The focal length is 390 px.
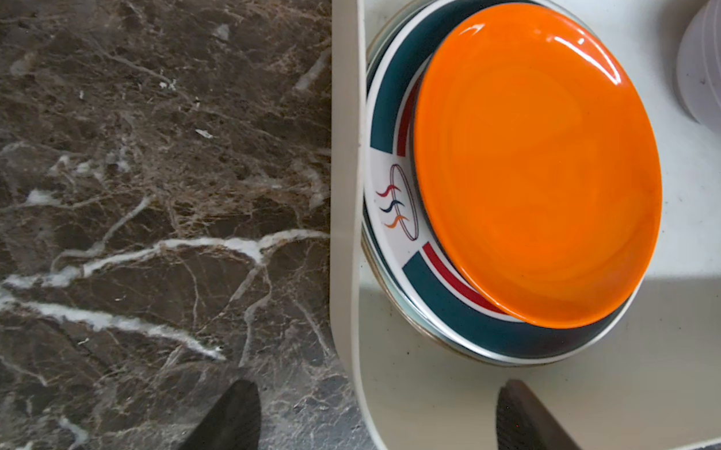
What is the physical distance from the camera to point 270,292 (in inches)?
7.64

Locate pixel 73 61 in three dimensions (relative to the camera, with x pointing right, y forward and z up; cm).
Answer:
(-12.9, 17.4, 6.9)

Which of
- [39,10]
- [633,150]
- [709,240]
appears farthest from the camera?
[709,240]

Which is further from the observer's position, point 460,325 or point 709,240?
point 709,240

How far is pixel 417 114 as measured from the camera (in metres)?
0.166

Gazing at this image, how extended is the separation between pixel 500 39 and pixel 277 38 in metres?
0.117

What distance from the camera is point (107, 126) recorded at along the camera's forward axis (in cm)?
17.7

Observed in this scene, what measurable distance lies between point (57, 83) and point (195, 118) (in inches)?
2.24

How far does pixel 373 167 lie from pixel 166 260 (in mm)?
102

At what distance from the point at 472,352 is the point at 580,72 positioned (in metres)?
0.154

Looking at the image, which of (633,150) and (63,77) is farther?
(633,150)

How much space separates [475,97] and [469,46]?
0.92 inches

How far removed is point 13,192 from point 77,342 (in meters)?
0.064

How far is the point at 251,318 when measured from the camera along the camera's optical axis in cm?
19.1

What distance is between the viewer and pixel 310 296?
0.199 metres

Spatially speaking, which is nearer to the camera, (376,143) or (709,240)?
(376,143)

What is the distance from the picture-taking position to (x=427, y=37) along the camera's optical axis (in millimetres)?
184

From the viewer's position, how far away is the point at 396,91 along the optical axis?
0.179 m

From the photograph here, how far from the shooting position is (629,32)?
0.266m

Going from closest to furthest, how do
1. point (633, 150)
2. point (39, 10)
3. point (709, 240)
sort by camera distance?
1. point (39, 10)
2. point (633, 150)
3. point (709, 240)

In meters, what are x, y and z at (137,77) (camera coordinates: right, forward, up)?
(-0.104, 0.180, 0.065)

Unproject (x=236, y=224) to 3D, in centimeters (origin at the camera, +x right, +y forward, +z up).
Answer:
(-5.9, 19.0, 0.1)

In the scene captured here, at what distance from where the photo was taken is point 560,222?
203mm
